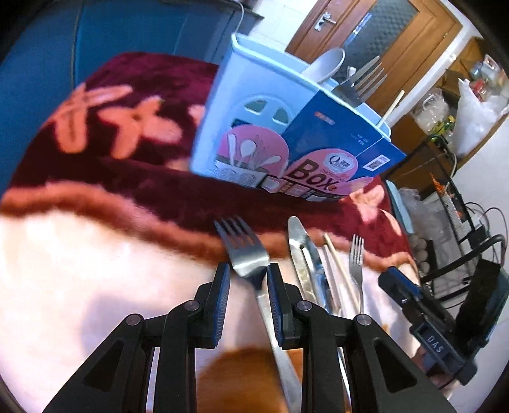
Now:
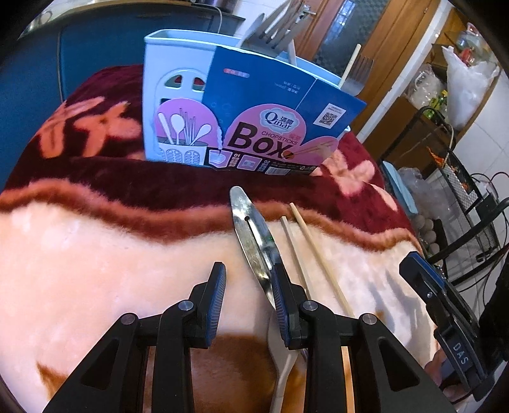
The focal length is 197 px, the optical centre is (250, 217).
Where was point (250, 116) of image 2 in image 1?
[318, 156]
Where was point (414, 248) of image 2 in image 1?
[411, 270]
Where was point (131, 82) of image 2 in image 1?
[159, 73]
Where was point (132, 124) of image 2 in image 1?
[171, 126]
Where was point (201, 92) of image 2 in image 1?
[282, 125]
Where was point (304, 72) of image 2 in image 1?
[376, 131]
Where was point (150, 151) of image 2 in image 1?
[201, 165]
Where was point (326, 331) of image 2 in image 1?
on the gripper
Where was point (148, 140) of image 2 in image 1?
[201, 154]
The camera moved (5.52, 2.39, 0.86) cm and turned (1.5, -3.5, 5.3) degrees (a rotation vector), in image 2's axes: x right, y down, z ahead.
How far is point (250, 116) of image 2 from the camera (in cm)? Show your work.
In image 1: (318, 156)
Lens distortion: too large to triangulate
Depth by eye ≈ 12.6 cm
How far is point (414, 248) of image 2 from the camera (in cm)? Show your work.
In image 1: (411, 270)
Lens distortion: too large to triangulate
Depth by eye ≈ 21.7 cm
